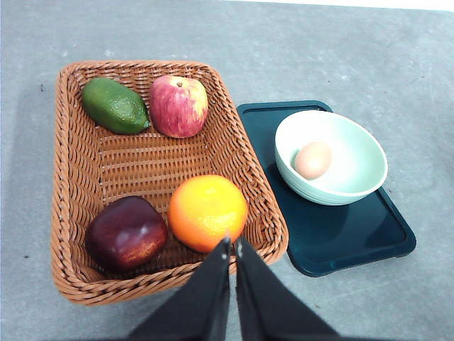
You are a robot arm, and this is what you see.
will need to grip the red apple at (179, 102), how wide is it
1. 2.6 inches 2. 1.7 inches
1. 2.6 inches
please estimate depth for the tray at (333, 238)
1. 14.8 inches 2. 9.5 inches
1. 14.8 inches
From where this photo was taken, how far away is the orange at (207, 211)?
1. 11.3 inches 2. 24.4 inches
1. 11.3 inches
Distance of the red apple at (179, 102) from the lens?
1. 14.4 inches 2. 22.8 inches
1. 14.4 inches
